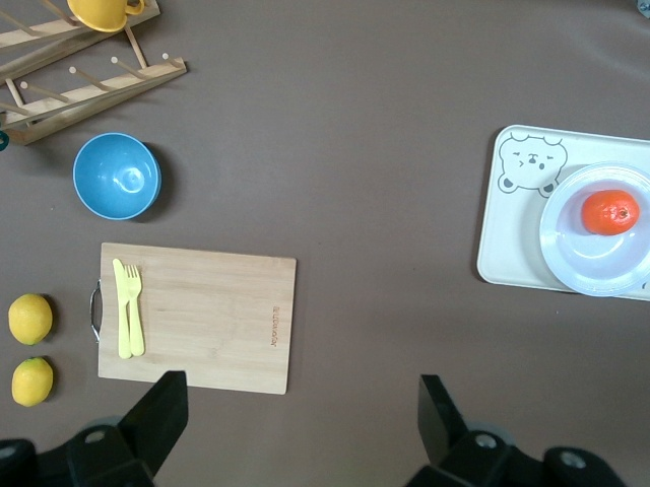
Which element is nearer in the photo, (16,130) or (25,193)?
(16,130)

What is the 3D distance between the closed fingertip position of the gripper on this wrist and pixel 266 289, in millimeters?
512

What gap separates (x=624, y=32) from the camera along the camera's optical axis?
63.6 cm

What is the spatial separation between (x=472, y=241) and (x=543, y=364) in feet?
0.83

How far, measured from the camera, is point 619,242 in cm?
66.5

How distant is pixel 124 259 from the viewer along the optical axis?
664mm

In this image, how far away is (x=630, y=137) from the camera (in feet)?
2.14

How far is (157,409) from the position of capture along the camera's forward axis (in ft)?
0.41

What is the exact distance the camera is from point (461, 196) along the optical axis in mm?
662

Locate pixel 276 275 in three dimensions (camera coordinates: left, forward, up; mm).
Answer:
(87, 665, -47)

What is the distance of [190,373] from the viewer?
2.240 feet

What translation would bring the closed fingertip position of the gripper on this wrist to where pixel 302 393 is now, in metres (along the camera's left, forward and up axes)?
(0.036, 0.530, -0.195)

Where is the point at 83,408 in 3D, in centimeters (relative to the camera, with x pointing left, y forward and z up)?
(43.8, 69.9, -28.8)

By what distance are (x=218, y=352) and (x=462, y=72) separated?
62.5cm

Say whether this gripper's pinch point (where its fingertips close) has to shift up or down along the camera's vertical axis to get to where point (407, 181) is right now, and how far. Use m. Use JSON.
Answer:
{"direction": "up", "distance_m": 0.174}

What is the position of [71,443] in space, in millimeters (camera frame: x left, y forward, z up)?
(67, 102, -52)

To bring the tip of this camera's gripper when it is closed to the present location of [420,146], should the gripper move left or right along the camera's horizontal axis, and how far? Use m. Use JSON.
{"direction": "right", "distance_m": 0.165}

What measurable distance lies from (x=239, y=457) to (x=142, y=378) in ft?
0.73

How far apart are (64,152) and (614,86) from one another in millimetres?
924

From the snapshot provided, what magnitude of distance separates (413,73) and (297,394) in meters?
0.58

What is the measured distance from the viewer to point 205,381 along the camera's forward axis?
68.4 centimetres

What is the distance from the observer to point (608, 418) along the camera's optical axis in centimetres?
69.3

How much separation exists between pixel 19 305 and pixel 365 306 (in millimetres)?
569
